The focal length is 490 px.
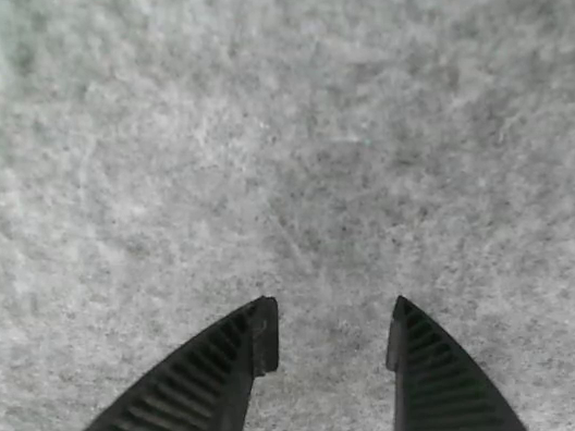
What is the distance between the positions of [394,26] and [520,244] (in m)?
0.059

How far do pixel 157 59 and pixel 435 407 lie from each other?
0.088m

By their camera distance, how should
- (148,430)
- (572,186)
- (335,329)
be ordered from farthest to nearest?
(335,329), (572,186), (148,430)

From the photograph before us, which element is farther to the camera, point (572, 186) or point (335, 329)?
point (335, 329)

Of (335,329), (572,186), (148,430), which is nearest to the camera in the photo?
(148,430)

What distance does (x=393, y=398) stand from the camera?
0.139 meters

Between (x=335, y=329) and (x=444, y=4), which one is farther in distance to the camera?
(x=335, y=329)

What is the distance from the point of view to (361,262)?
0.121 m

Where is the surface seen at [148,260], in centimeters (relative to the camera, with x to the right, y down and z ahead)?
(-3.5, 1.2, 12.7)

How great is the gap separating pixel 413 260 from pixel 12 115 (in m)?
0.098

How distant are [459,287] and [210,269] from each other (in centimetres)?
6.3

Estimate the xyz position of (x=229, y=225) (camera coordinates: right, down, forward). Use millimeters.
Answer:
(-14, 3, 120)

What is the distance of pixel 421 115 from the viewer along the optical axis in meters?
0.104

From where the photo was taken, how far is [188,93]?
107mm

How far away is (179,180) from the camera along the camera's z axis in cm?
11.6

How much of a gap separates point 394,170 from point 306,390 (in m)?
0.071

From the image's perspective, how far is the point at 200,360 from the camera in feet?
0.328

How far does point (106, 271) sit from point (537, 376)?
0.120m

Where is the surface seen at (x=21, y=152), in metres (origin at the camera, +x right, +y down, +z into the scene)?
(-0.061, -0.014, 0.117)

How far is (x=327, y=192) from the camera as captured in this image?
11.4cm

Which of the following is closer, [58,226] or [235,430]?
[235,430]

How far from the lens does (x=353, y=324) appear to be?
0.426 feet

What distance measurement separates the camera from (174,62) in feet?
0.343
